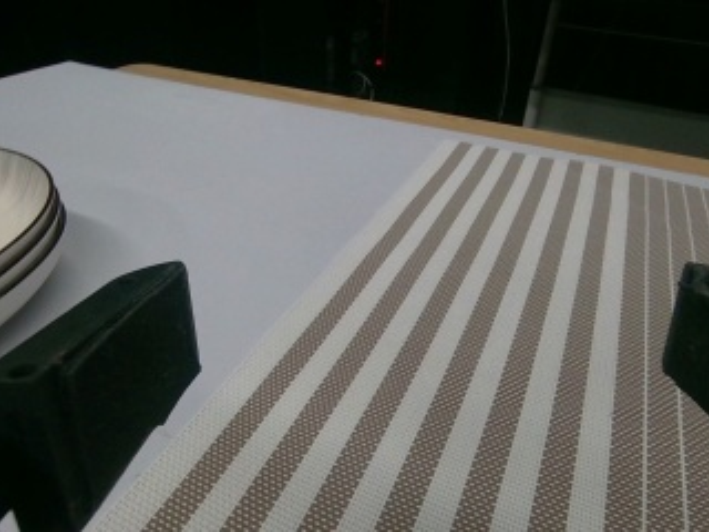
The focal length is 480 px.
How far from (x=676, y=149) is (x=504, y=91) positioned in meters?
0.577

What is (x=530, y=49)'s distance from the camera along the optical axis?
150.0 cm

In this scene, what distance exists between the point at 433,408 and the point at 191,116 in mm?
382

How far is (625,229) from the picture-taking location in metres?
0.289

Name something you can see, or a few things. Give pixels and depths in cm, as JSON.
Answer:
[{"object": "placemat", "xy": [497, 366], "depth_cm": 20.5}]

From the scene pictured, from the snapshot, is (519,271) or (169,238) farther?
(169,238)

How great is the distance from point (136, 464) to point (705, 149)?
5.682ft

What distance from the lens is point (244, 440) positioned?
182 mm

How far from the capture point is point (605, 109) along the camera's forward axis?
148.3 centimetres

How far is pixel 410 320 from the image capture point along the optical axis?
0.231 metres

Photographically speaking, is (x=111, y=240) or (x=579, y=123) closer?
(x=111, y=240)

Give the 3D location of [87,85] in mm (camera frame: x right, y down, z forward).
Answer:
(-286, -194, 536)

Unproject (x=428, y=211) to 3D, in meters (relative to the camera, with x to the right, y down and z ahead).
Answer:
(0.049, -0.035, 0.312)

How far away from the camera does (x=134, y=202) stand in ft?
1.083

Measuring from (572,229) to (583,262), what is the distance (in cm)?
3.6

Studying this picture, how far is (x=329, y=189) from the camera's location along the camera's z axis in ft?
1.124

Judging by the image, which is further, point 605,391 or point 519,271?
point 519,271

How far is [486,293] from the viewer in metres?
0.245
